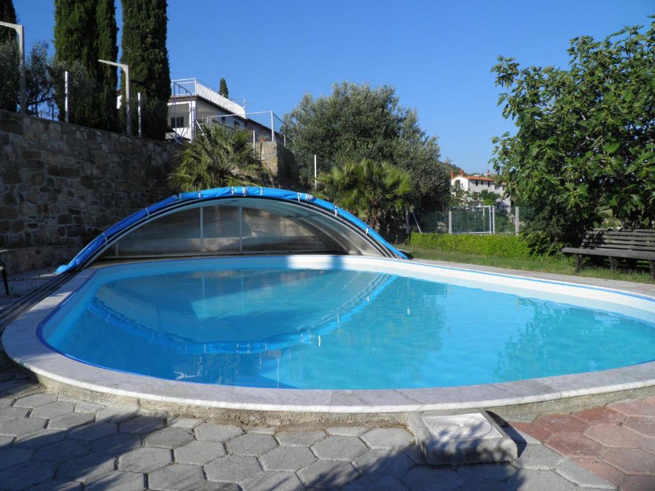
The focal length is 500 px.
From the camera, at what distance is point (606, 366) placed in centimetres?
517

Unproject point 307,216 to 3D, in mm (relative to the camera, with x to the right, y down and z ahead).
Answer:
(-594, -858, 14602)

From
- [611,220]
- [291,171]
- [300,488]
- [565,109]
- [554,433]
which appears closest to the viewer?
[300,488]

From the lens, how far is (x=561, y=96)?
1030cm

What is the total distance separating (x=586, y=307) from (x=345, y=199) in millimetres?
9827

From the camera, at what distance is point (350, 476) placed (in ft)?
7.69

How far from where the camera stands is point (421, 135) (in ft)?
78.2

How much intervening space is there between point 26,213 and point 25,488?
34.8 feet

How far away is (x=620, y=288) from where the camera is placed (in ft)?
25.4

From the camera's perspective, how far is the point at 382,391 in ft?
10.6

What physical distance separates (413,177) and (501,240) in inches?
333

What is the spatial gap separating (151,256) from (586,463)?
42.0 ft

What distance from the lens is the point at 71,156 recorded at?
12469mm

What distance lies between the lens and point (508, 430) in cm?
284

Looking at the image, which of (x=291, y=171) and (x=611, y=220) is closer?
(x=611, y=220)

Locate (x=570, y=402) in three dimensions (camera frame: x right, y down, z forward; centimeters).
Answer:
(155, 100, 317)

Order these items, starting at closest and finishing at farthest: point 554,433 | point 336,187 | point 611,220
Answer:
point 554,433, point 611,220, point 336,187

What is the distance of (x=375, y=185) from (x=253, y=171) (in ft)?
13.9

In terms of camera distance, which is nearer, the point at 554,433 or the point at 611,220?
the point at 554,433

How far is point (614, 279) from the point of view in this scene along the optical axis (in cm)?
903

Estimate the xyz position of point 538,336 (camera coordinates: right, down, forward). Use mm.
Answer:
(2677, 1158, 6293)

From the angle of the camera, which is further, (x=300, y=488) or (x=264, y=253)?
(x=264, y=253)

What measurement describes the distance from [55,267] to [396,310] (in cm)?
799
